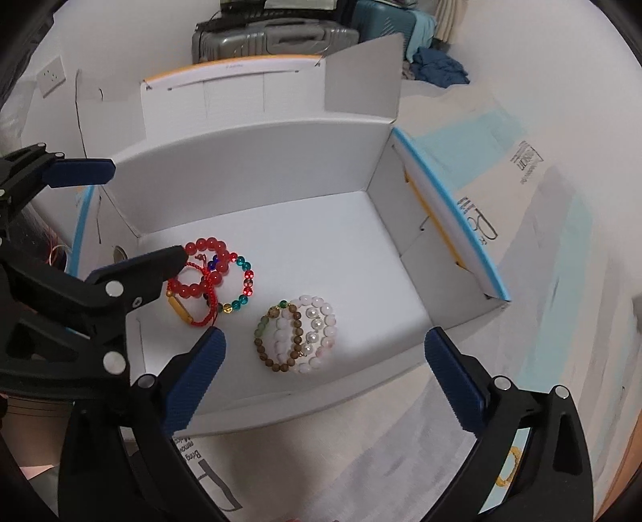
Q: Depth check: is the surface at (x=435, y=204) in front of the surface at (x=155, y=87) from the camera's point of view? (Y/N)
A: Y
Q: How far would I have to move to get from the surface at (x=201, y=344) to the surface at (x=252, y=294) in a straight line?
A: 161 millimeters
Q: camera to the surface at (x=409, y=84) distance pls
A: 624 millimeters
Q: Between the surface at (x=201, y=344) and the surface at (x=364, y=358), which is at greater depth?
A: the surface at (x=364, y=358)
